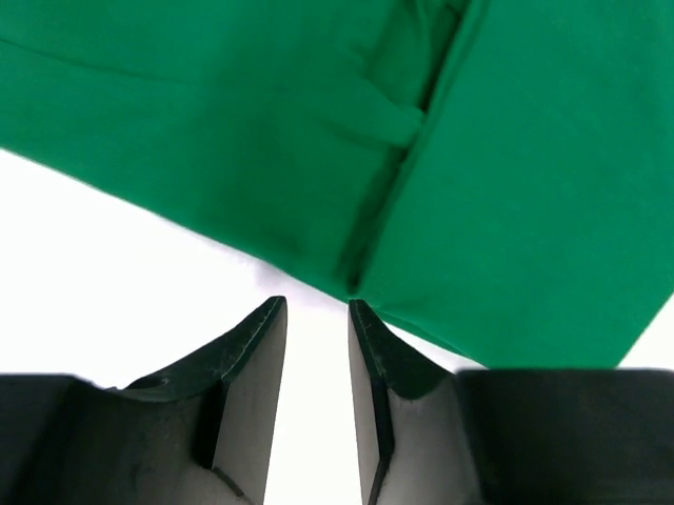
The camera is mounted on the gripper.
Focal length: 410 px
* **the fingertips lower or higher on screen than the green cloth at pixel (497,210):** lower
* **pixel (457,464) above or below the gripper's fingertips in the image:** below
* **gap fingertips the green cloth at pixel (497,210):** 11.6 cm
